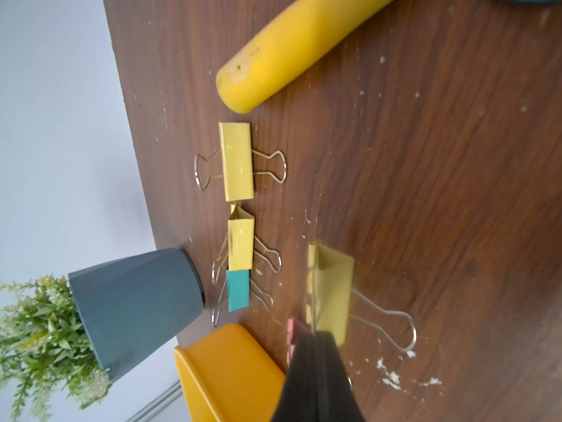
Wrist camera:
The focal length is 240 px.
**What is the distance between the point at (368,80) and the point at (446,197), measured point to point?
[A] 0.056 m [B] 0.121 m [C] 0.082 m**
[A] 0.056 m

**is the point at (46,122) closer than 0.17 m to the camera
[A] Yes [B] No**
[B] No

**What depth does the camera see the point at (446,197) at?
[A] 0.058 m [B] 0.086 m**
[B] 0.086 m

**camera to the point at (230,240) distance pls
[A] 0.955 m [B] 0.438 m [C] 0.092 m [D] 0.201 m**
[D] 0.201 m

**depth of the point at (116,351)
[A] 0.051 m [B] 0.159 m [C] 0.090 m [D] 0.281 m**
[D] 0.281 m

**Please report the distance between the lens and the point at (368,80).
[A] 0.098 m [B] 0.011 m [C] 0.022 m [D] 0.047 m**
[A] 0.098 m

